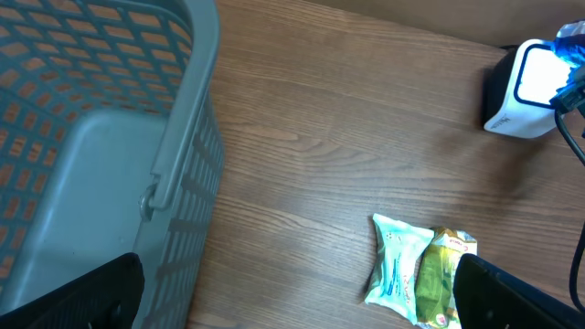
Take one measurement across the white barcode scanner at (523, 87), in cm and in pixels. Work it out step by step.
True span ≈ 14.0 cm
Opposite edges: (511, 135), (537, 40)
Span in the image = sqrt((537 - 511)^2 + (135 - 40)^2) = 98 px
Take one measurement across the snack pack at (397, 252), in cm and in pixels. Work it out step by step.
True span ≈ 11.6 cm
Opposite edges: (387, 306), (404, 223)
Span in the image = sqrt((404 - 387)^2 + (306 - 223)^2) = 85 px
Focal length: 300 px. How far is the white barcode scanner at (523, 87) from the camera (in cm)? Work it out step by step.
Distance = focal length * true span / span in the image = 300 * 14.0 / 98 = 42.9 cm
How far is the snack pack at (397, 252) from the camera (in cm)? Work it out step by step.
Distance = focal length * true span / span in the image = 300 * 11.6 / 85 = 40.9 cm
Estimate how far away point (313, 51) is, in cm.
51.5
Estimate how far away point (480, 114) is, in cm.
49.1
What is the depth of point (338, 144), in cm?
47.4
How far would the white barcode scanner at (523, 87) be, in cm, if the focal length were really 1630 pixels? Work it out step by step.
Distance = focal length * true span / span in the image = 1630 * 14.0 / 98 = 232.9 cm
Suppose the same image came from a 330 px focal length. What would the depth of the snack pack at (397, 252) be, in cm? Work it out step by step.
Distance = focal length * true span / span in the image = 330 * 11.6 / 85 = 45.0 cm
